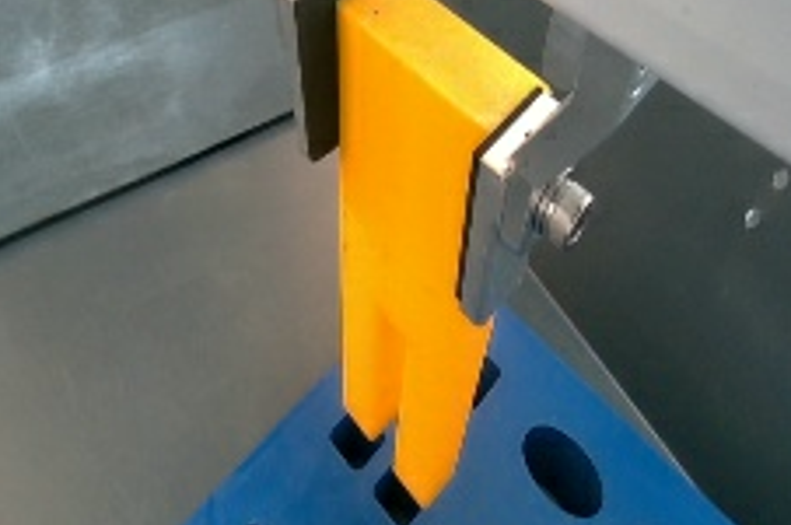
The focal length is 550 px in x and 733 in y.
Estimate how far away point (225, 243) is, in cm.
41.7
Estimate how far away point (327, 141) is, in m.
0.159
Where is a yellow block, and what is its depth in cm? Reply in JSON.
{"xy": [421, 92], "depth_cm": 12.6}
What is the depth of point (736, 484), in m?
0.321
